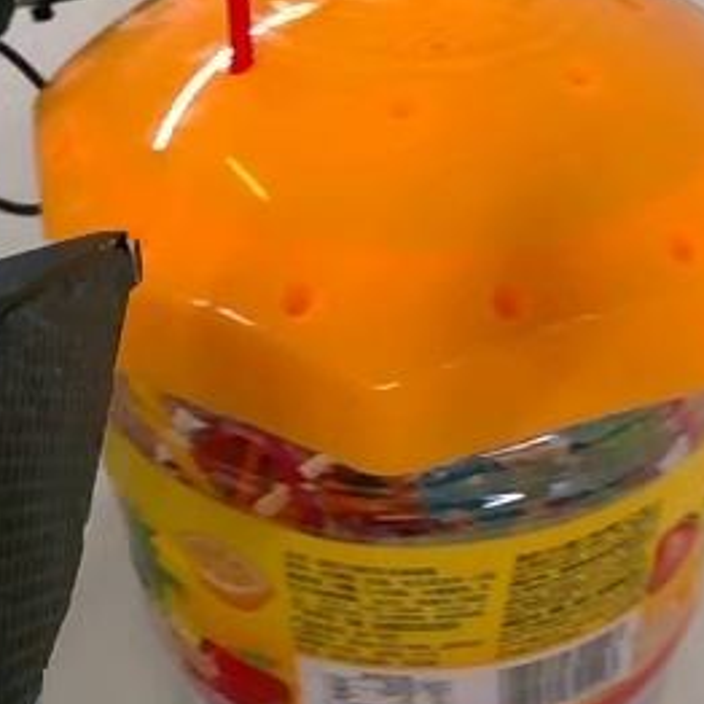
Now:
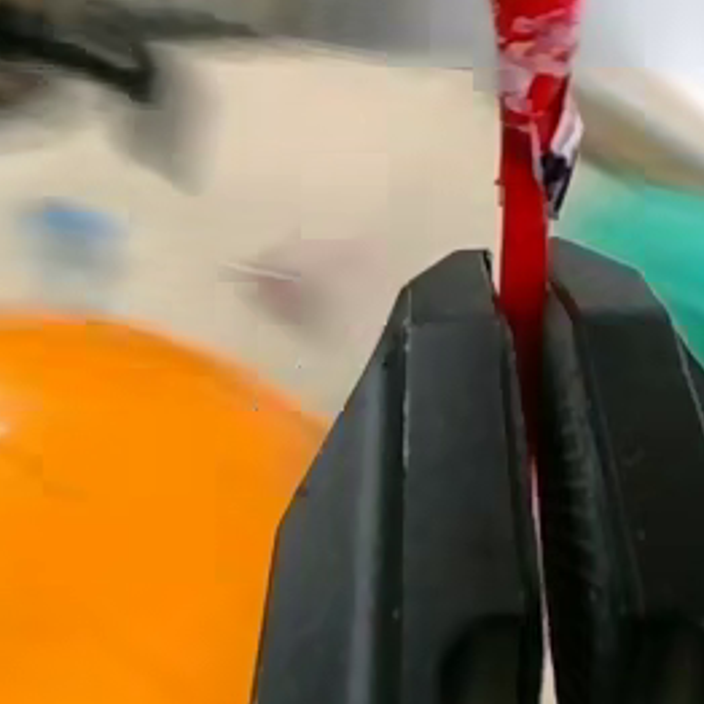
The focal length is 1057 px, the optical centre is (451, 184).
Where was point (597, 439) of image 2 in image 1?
on the gripper
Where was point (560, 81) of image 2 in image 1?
moved
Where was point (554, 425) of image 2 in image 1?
on the gripper
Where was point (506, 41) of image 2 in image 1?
moved
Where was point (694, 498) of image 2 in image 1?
on the gripper
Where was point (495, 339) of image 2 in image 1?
on the gripper
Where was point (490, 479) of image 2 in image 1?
on the gripper
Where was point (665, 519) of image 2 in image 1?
on the gripper
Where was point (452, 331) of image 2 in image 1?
on the gripper
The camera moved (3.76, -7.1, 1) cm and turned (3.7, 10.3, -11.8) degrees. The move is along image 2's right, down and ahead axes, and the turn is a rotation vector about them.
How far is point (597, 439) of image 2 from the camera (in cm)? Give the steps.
In image 1: it moves with the camera, so can't triangulate
Depth: about 6.7 cm
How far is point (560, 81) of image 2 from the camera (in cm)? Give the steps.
In image 1: it moved, so can't triangulate
Depth: about 8.1 cm
